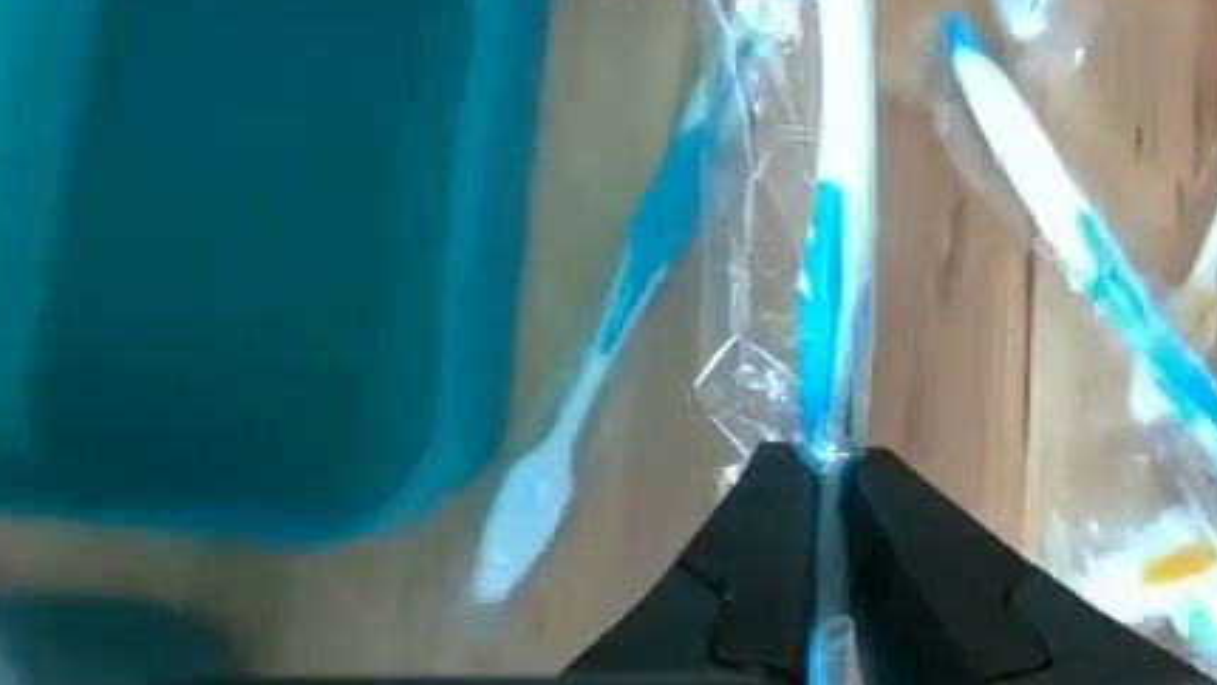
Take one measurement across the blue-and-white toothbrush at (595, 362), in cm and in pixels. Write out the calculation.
Physical size ≈ 12.1 cm
Edge pixels: (483, 605), (709, 118)
Size in pixels = √((709 - 483)² + (605 - 118)²) = 537 px
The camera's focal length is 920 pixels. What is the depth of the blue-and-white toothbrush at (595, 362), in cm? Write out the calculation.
Depth = focal length × physical size / size in pixels = 920 × 12.1 / 537 = 20.7 cm
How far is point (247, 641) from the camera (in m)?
0.194
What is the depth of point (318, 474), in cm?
20.1
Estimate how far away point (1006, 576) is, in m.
0.073
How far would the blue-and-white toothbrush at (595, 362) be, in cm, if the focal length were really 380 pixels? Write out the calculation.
Depth = focal length × physical size / size in pixels = 380 × 12.1 / 537 = 8.6 cm
